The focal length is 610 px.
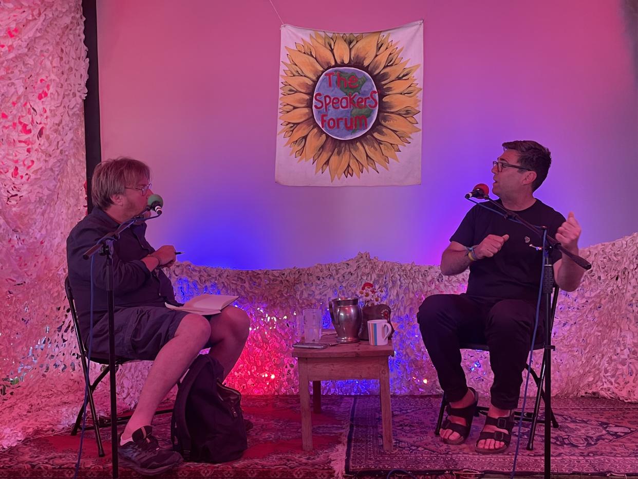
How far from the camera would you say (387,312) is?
2.95 meters

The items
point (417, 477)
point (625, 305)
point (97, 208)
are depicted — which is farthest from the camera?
point (625, 305)

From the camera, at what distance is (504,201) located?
3.03 meters

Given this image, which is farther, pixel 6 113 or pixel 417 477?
pixel 6 113

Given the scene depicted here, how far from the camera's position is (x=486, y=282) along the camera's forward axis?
2.96 metres

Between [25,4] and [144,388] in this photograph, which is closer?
[144,388]

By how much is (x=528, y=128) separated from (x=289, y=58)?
1521 mm

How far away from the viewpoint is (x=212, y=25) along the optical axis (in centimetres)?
383

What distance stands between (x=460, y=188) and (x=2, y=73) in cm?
259

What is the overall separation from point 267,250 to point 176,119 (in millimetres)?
1001

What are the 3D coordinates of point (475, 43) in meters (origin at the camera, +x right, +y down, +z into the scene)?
(0.95, -1.19, 3.72)

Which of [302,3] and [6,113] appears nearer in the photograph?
[6,113]

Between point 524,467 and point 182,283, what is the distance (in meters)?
2.16

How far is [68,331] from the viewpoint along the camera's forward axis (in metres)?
3.49

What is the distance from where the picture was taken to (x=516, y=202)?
2982 millimetres

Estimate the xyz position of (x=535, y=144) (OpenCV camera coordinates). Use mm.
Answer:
(1052, -461, 2980)

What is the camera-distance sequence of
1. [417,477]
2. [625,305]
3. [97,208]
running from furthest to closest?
[625,305] > [97,208] > [417,477]

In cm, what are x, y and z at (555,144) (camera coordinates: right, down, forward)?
(143, -57, 370)

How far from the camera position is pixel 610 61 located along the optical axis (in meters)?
3.68

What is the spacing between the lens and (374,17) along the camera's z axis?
149 inches

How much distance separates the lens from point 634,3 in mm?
3662

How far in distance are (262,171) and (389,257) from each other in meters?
0.95

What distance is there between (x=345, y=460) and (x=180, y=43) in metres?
2.69
